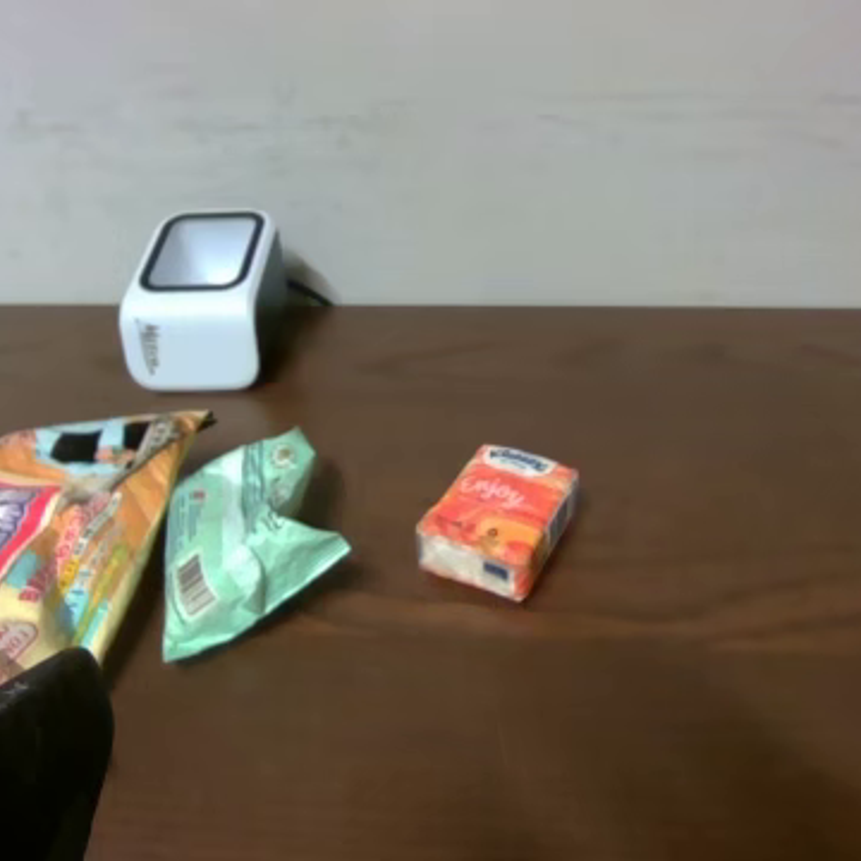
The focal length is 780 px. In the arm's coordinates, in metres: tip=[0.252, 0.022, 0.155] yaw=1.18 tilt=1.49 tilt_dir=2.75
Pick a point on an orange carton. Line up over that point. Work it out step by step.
Orange carton: at (501, 520)
Spot straight below the gripper: below the image
Gap right in the image ≈ 0.000 m
Gap up in the image ≈ 0.205 m
Image right, in the arm's axes = (cos(yaw), sin(yaw)) = (cos(1.18), sin(1.18)) = (0.381, 0.925)
Image up, in the arm's axes = (-sin(yaw), cos(yaw)) = (-0.925, 0.381)
Move = gap right × image right + gap up × image up = 0.000 × (0.381, 0.925) + 0.205 × (-0.925, 0.381) = (-0.190, 0.078) m
New position = tip + move = (0.252, 0.022) + (-0.190, 0.078) = (0.062, 0.100) m
Length of the move = √((-0.190)² + 0.078²) = 0.205 m
Lined up before the move (within 0.02 m)? 0.205 ≥ 0.02, so no
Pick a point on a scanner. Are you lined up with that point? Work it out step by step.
Scanner: at (202, 297)
Spot straight below the gripper: below the image
Gap right in the image ≈ -0.183 m
Gap up in the image ≈ 0.390 m
Image right, in the arm's axes = (cos(yaw), sin(yaw)) = (cos(1.18), sin(1.18)) = (0.381, 0.925)
Image up, in the arm's axes = (-sin(yaw), cos(yaw)) = (-0.925, 0.381)
Move = gap right × image right + gap up × image up = -0.183 × (0.381, 0.925) + 0.390 × (-0.925, 0.381) = (-0.430, -0.021) m
New position = tip + move = (0.252, 0.022) + (-0.430, -0.021) = (-0.178, 0.001) m
Length of the move = √((-0.430)² + (-0.021)²) = 0.431 m
Lined up (within 0.02 m)? 0.431 ≥ 0.02, so no
